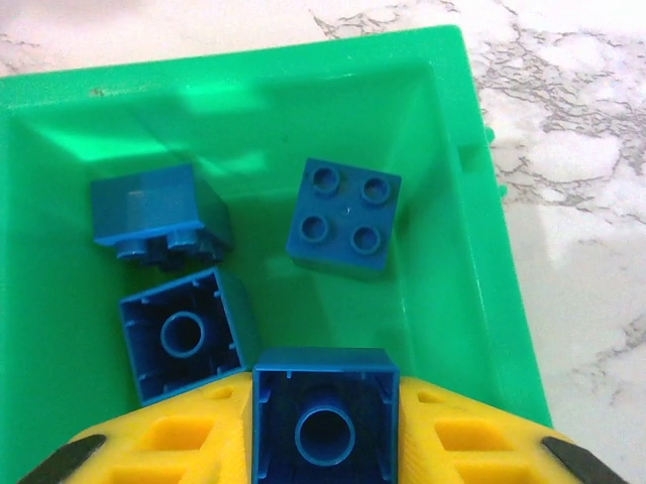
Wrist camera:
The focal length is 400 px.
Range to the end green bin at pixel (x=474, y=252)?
approximately 87 millimetres
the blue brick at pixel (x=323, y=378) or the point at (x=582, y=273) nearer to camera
the blue brick at pixel (x=323, y=378)
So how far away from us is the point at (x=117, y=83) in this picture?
approximately 95 millimetres
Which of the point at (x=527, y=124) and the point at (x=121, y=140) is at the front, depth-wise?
the point at (x=121, y=140)
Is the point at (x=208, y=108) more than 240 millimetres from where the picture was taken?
nope
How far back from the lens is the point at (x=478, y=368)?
approximately 90 millimetres
